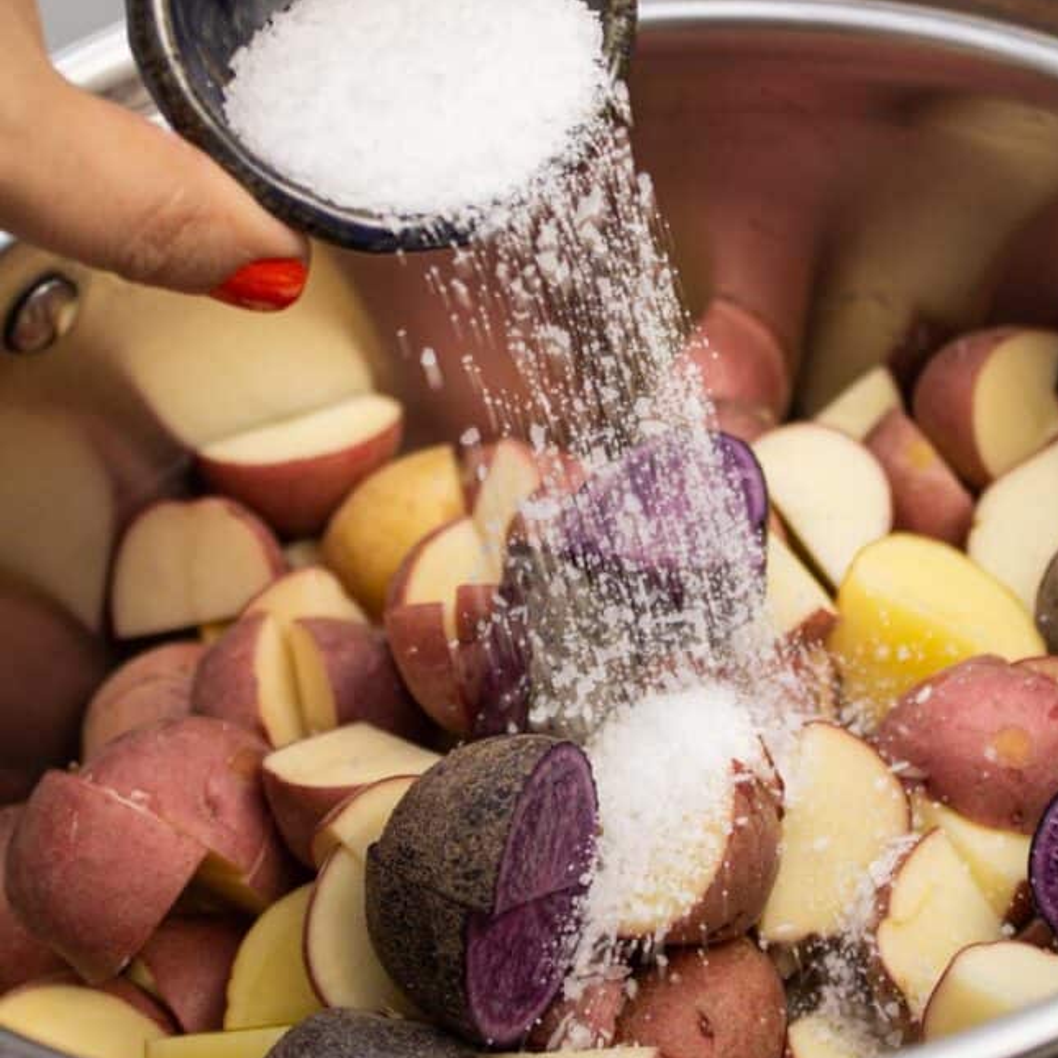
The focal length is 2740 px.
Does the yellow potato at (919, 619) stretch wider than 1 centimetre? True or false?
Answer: true
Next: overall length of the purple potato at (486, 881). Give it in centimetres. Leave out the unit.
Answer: 4.8
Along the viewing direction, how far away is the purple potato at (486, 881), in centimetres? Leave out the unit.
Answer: 41.8
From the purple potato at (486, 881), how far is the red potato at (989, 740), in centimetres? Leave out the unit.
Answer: 9.9
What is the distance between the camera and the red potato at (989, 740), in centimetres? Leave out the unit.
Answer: 47.1
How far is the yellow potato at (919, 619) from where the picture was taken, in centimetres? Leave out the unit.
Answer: 50.5
